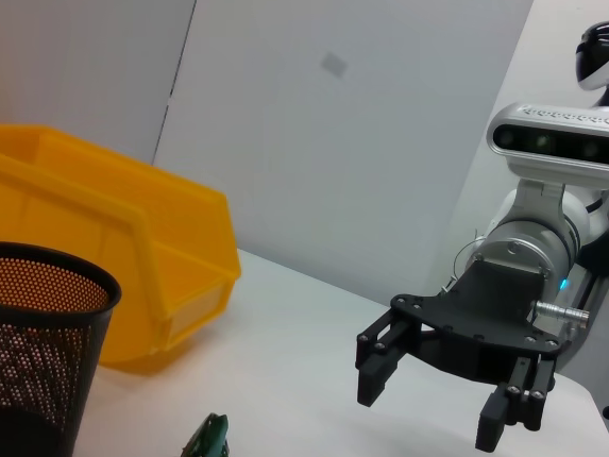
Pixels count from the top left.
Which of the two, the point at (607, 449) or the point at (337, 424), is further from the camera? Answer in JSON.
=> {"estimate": "point at (607, 449)"}
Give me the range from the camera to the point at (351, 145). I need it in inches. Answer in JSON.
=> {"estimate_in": 32.7}
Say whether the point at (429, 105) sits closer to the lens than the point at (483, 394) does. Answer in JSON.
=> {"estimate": false}
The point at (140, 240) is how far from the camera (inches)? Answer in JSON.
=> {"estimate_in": 16.5}
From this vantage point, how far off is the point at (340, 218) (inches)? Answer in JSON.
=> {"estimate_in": 33.3}
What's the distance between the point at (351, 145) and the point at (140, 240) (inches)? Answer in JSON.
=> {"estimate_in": 18.0}
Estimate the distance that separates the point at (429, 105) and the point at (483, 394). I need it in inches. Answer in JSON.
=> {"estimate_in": 14.1}
